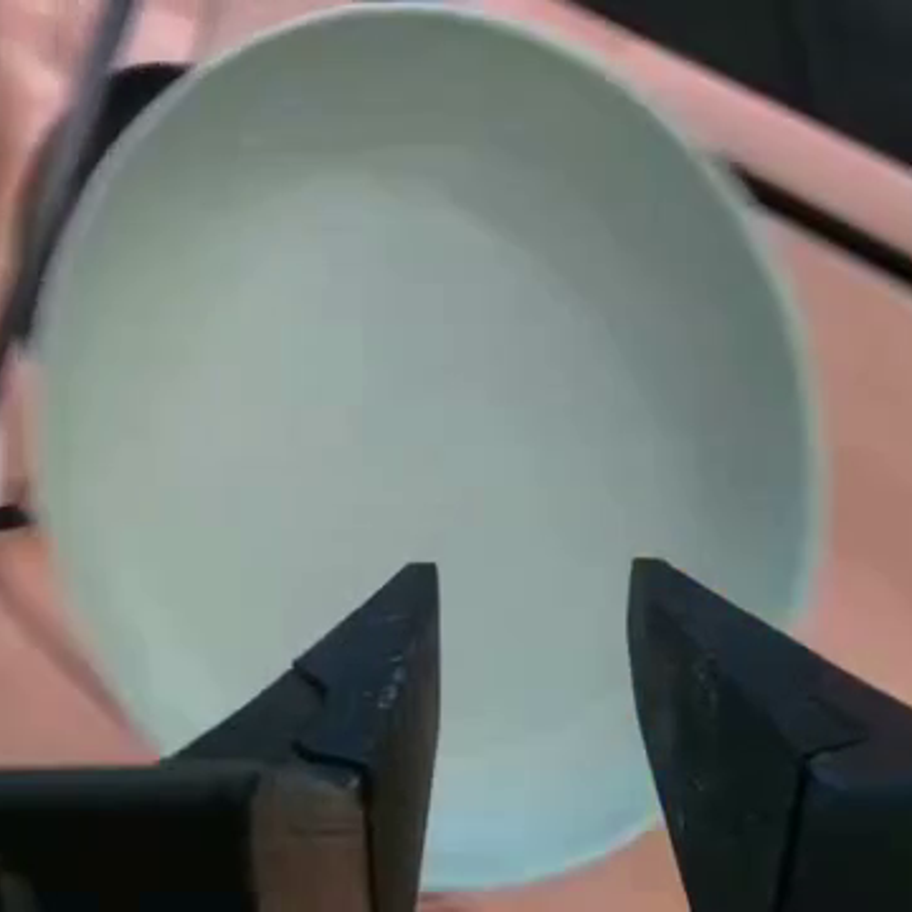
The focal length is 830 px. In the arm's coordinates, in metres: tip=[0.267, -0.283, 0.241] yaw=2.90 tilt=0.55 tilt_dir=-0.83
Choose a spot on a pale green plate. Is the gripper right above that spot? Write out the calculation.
Pale green plate: pixel (421, 381)
Spot straight below the gripper: (680, 518)
Error right in the image ≈ -0.065 m
Error up in the image ≈ 0.032 m
Image right, in the arm's axes = (cos(yaw), sin(yaw)) = (cos(2.90), sin(2.90)) = (-0.971, 0.239)
Image up, in the arm's axes = (-sin(yaw), cos(yaw)) = (-0.239, -0.971)
Move = error right × image right + error up × image up = -0.065 × (-0.971, 0.239) + 0.032 × (-0.239, -0.971) = (0.055, -0.047) m
Target = tip + move = (0.267, -0.283) + (0.055, -0.047) = (0.322, -0.330) m
Distance to move = √(0.055² + (-0.047)²) = 0.072 m
Lined up (within 0.02 m)? 0.072 ≥ 0.02, so no
